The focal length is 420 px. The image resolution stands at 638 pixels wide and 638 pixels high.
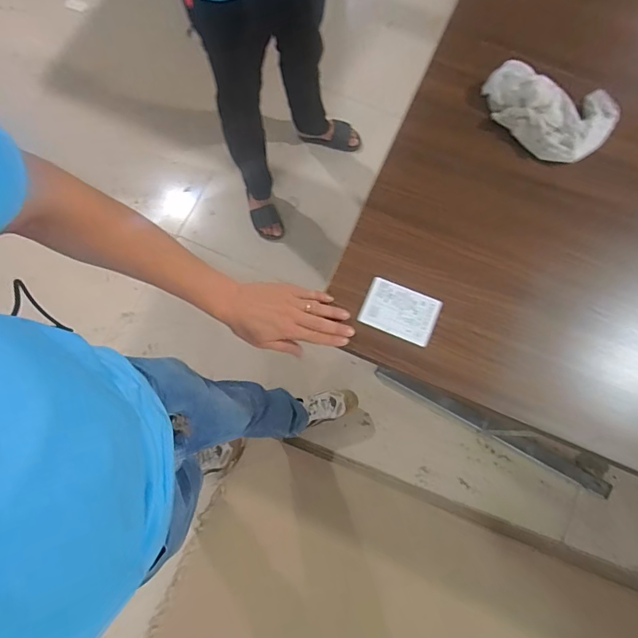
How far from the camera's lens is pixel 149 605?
120.9 centimetres

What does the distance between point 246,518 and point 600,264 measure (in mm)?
1166

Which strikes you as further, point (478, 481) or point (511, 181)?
point (478, 481)

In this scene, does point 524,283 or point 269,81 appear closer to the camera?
point 524,283

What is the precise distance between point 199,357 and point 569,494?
4.194ft

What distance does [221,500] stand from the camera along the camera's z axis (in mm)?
1297

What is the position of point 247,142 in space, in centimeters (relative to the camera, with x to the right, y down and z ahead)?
(-22.0, -54.2, 128.8)

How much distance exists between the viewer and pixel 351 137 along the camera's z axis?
159.2 cm

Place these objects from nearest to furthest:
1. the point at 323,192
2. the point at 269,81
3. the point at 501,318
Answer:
the point at 501,318 < the point at 269,81 < the point at 323,192

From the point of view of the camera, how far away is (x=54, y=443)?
0.938ft

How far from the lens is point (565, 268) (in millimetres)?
634

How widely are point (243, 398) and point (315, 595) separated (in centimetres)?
66.8

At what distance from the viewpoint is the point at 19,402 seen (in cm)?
26.3

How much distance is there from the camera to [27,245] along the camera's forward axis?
51.78 inches

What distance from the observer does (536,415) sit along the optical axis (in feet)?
1.915

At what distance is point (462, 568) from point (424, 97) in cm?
118.5

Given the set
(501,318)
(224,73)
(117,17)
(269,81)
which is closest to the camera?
(501,318)

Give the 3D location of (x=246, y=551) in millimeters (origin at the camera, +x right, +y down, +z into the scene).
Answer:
(-224, 717, 1264)

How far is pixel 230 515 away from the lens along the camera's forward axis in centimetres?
129.2

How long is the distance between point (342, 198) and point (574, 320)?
110.5cm

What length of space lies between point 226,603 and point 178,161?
60.65 inches

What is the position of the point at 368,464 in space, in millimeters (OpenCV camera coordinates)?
(159, 471, 1333)

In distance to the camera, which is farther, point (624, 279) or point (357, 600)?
point (357, 600)
